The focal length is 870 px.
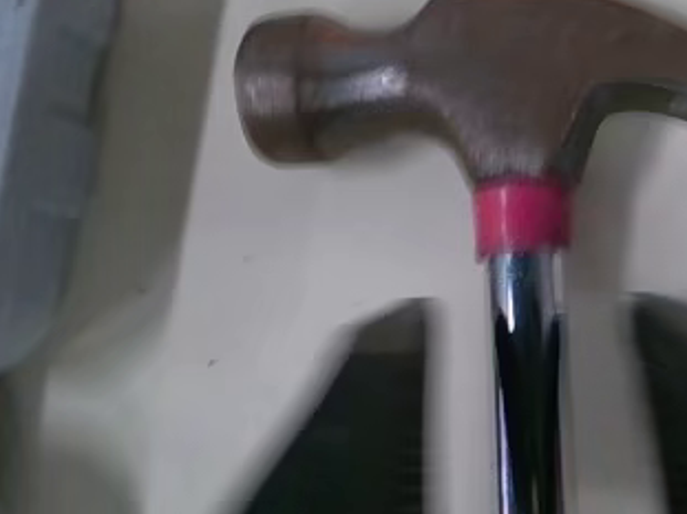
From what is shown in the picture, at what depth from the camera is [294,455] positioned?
74mm

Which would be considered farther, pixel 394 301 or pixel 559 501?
pixel 394 301

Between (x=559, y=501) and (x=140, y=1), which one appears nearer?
(x=559, y=501)

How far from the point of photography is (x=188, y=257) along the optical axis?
123mm

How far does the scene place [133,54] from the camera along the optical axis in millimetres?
128

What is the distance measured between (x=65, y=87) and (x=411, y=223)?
0.050 m

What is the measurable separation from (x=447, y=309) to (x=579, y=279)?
1.7 cm

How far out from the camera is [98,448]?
124 mm

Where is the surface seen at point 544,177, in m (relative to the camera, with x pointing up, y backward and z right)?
(0.009, -0.094, 0.022)

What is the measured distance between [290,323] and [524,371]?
37 millimetres

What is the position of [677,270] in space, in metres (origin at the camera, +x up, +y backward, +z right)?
(-0.002, -0.101, 0.040)

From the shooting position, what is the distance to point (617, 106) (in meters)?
0.095

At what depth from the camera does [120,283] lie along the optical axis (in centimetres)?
12.6

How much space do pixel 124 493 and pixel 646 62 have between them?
8.8 cm

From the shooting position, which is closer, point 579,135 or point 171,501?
point 579,135

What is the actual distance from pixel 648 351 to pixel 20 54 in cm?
8.6

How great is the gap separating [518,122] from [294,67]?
2.8 cm

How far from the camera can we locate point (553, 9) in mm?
95

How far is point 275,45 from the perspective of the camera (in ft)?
0.343

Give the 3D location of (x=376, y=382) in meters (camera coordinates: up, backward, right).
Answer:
(-0.012, -0.082, 0.003)

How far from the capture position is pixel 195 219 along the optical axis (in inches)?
4.84
